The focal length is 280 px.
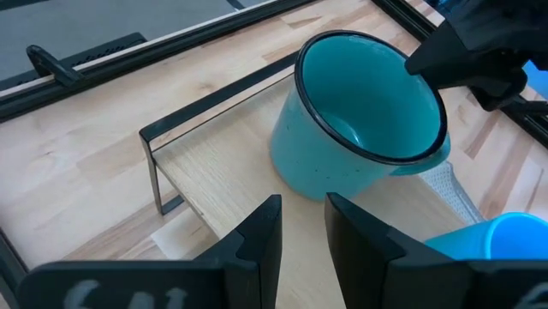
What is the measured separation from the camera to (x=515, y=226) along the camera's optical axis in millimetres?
183

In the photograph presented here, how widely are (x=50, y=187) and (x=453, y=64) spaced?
429mm

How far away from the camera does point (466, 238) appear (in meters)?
0.180

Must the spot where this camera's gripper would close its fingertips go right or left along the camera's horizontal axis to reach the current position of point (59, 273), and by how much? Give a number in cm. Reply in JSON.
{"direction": "left", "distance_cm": 3.8}

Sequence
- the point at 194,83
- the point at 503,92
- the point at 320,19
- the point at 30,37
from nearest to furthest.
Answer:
the point at 503,92 → the point at 194,83 → the point at 320,19 → the point at 30,37

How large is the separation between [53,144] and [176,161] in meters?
0.234

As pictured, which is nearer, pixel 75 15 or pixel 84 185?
pixel 84 185

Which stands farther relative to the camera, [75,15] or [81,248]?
[75,15]

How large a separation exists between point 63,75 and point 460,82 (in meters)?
0.451

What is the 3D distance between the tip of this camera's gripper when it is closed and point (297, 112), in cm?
8.2

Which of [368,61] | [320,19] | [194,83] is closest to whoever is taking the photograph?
[368,61]

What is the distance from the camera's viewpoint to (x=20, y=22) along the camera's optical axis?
137.0cm

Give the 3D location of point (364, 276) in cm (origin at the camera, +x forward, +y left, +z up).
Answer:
(7.0, -2.2, -3.0)

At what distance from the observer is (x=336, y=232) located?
0.298 ft

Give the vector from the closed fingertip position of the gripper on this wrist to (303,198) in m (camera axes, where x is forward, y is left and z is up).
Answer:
(0.130, -0.013, -0.016)

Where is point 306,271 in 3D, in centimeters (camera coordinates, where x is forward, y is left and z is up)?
(21.1, -2.2, -8.7)

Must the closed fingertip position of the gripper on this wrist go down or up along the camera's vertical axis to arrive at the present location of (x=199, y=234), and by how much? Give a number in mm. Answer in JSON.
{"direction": "down", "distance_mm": 76}

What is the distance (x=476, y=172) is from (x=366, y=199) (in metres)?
0.413

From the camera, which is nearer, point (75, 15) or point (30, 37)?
point (30, 37)

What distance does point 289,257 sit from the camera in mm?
213

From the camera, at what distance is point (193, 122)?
0.215 meters

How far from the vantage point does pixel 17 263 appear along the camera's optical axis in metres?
0.274

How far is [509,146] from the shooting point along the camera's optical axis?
1.975 feet

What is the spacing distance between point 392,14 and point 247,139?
67.4 centimetres

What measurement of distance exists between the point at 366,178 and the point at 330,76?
0.286ft

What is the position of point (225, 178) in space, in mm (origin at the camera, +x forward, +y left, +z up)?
(227, 42, -17)

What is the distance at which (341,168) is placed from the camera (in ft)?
0.593
